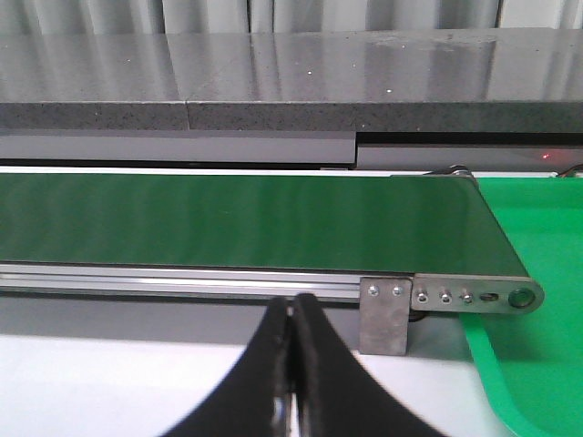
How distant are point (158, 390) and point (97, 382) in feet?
0.147

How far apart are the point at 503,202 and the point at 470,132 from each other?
0.108 metres

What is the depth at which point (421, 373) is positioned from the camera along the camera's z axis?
317 millimetres

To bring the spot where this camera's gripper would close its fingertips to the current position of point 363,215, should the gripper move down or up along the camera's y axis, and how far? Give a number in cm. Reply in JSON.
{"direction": "up", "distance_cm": 2.6}

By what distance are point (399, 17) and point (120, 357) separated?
41.87 inches

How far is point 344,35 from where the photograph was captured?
1.020 meters

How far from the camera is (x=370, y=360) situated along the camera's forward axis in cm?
32.9

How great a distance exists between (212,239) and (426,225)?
168 millimetres

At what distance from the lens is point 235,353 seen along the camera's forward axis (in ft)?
1.114

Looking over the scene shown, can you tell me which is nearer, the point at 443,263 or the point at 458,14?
the point at 443,263

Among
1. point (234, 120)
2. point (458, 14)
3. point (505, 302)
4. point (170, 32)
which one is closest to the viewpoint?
point (505, 302)

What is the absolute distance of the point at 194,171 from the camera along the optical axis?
2.033ft

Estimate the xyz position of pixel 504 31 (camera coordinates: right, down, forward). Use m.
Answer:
(0.485, -0.397, 1.018)

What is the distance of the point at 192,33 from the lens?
1.084 meters

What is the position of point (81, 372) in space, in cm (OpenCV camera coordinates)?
(-14.9, 11.9, 32.6)

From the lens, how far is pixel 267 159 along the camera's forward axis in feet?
2.054

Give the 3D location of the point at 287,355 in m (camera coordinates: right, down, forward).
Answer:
(0.000, 0.028, 0.086)

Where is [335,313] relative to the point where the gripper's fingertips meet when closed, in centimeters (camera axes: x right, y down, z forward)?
(3.6, 5.6, 25.6)

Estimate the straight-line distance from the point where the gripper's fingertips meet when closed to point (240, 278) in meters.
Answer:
0.201

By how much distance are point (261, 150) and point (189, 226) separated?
276mm

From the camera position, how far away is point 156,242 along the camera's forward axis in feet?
1.124

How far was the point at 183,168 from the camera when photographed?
2.110 feet

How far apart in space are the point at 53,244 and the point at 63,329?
0.241 feet

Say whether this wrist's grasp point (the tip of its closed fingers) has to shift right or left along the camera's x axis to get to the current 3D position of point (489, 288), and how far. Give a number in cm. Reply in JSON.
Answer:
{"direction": "right", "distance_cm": 12.7}

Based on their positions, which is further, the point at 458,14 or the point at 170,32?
the point at 170,32

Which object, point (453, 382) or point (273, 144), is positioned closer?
point (453, 382)

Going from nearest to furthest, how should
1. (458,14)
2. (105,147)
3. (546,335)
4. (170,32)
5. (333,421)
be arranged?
1. (333,421)
2. (546,335)
3. (105,147)
4. (458,14)
5. (170,32)
